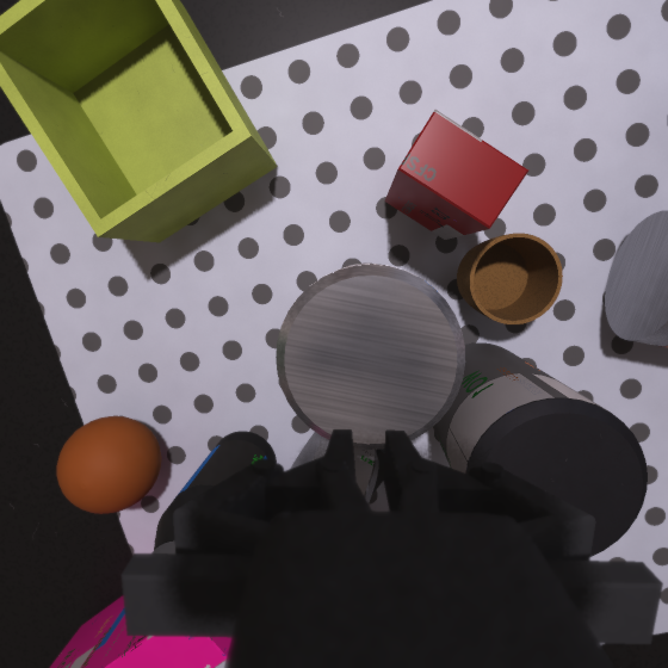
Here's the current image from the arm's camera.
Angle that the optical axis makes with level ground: 80°
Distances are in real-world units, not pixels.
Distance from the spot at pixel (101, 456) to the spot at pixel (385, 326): 18.2 centimetres
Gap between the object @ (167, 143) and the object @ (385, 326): 7.1 centimetres
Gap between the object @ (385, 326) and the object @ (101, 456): 10.9 centimetres
